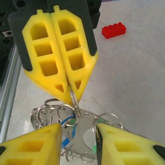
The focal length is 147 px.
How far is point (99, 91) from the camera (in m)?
0.315
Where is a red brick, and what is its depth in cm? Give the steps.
Pixel: (114, 30)
Endpoints: (101, 33), (125, 27)
Span in pixels = sqrt((125 - 101)^2 + (33 - 27)^2) = 25 px
True span ≈ 7.0 cm
Depth = focal length * true span / span in pixels = 147 * 7.0 / 25 = 41.2 cm
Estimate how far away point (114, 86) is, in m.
0.320
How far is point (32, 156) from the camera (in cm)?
5.8
